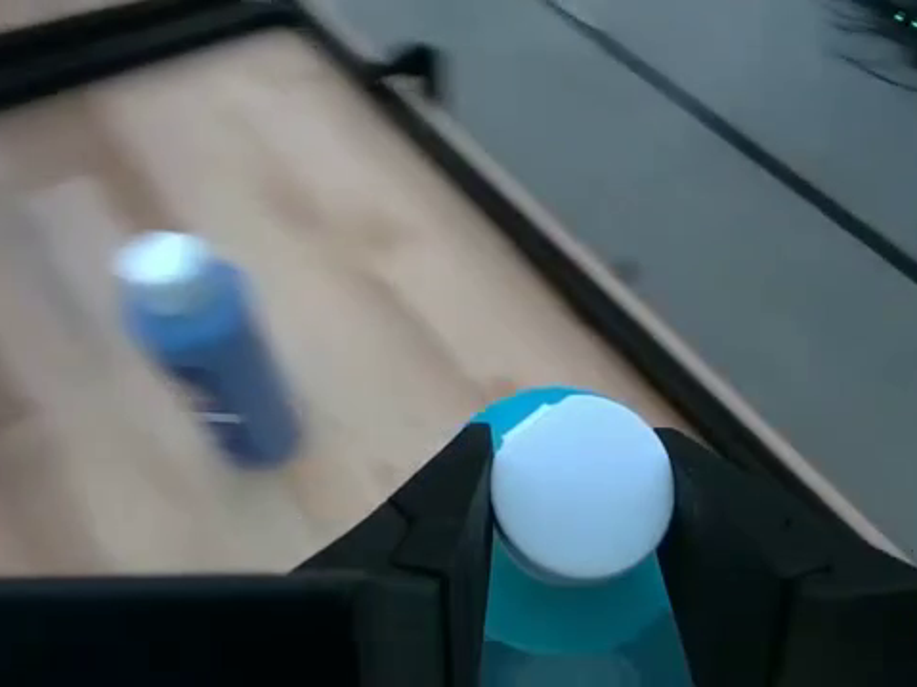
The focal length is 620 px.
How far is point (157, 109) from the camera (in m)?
0.52
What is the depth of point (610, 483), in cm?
8.5
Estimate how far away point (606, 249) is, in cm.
166.7
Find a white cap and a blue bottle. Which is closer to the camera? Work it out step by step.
White cap: at (581, 474), depth: about 8.5 cm
Blue bottle: at (191, 325), depth: about 25.3 cm
Depths: 8.5 < 25.3
Closer to the camera: white cap
